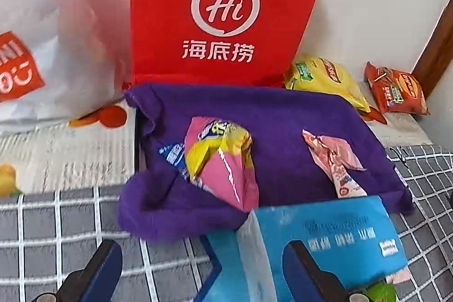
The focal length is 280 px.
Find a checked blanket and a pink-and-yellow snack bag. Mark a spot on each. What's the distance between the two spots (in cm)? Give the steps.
Checked blanket: pixel (24, 243), depth ≈ 23.0 cm
Pink-and-yellow snack bag: pixel (220, 160), depth ≈ 25.5 cm
Gap across the image ≈ 20.8 cm
Depth gap = 25.5 - 23.0 = 2.5 cm
Straight-line distance = √(gap across the image² + depth gap²) = √(20.8² + 2.5²) = 20.9 cm
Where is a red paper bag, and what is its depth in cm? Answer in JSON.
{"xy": [220, 1], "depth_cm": 28.6}
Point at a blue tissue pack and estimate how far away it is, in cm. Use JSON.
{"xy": [321, 243], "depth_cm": 21.3}
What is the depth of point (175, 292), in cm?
23.0
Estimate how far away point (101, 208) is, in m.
0.27
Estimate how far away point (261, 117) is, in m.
0.40
